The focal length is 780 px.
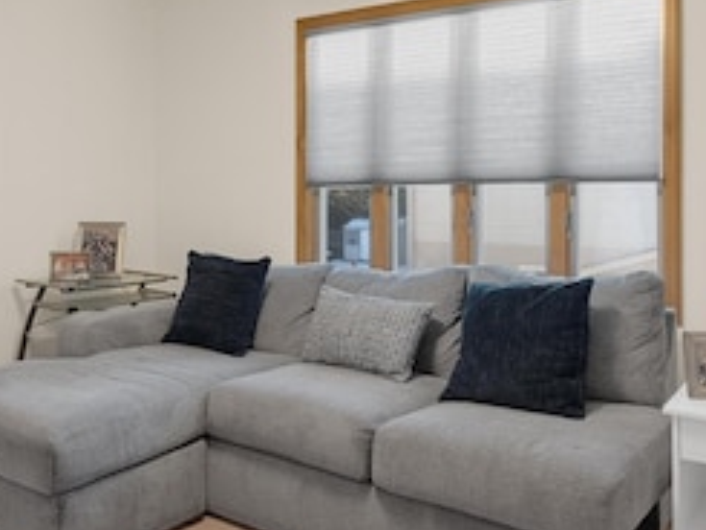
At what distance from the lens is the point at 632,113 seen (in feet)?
10.8

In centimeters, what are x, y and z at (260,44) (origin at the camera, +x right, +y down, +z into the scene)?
(-53, -126, 432)

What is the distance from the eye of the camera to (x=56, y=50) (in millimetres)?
4188

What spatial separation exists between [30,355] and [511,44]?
2939 millimetres

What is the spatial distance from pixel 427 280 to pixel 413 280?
0.22 feet

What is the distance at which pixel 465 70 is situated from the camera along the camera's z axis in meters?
3.69

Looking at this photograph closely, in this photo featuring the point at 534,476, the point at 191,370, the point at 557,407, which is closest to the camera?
the point at 534,476

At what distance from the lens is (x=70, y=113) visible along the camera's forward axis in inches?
169

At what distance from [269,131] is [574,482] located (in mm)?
2771

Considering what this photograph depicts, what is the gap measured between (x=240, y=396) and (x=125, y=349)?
887 millimetres

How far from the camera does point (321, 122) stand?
4151mm

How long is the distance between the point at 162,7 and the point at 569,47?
2.60 metres

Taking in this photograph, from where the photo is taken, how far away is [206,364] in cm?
325

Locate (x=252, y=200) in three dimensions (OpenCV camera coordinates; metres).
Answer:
(-0.59, -0.38, 4.42)

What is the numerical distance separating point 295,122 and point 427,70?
0.82 m

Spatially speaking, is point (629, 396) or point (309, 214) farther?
point (309, 214)

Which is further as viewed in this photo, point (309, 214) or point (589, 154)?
point (309, 214)

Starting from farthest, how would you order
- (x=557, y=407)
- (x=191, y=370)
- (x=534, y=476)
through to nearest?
(x=191, y=370) → (x=557, y=407) → (x=534, y=476)

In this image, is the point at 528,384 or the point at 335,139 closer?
the point at 528,384

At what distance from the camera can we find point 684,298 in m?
3.19

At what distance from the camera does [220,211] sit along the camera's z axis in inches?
179

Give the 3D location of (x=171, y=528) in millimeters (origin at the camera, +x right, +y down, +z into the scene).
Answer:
(-665, 940, 2848)

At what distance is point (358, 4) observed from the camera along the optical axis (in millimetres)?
3944
